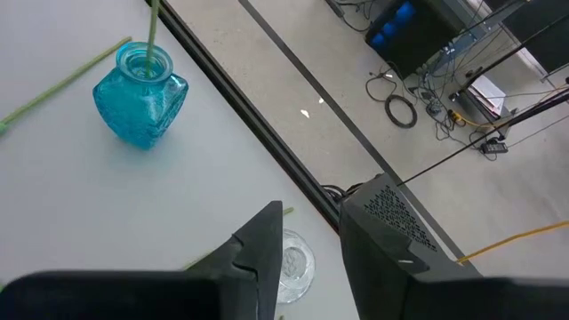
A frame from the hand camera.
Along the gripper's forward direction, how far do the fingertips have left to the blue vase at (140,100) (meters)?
0.175
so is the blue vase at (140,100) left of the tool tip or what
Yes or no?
yes
